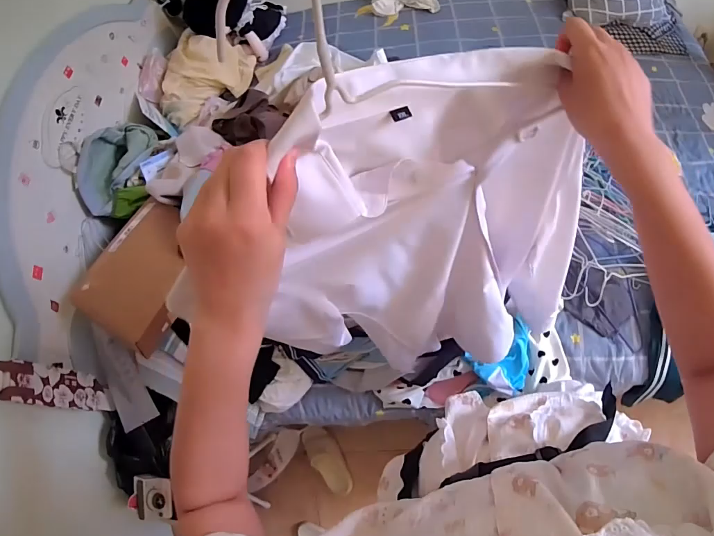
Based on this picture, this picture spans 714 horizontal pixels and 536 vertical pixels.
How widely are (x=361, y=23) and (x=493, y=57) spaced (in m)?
1.37

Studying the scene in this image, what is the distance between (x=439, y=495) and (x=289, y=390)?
2.379 ft

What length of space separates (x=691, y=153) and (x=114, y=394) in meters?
1.83

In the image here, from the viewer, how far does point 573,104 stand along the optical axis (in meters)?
0.29

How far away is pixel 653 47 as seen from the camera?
1111mm

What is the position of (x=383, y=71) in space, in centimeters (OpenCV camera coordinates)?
(1.4, -13.8, 27.9)

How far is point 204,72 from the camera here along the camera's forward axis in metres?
1.33

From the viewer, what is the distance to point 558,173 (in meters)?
0.43

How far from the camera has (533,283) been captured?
0.71 metres

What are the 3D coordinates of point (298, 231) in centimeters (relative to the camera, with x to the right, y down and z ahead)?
(-4.5, -2.8, 32.7)

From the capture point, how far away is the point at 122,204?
112.4 cm

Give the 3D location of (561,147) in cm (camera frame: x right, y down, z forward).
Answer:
(20.5, -12.7, 39.1)

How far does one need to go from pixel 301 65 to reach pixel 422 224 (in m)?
1.12

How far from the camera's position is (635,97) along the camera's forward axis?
10.16 inches

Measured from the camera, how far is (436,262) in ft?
1.68

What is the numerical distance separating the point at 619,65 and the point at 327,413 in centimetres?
97.0

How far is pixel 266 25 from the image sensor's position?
1.43 metres
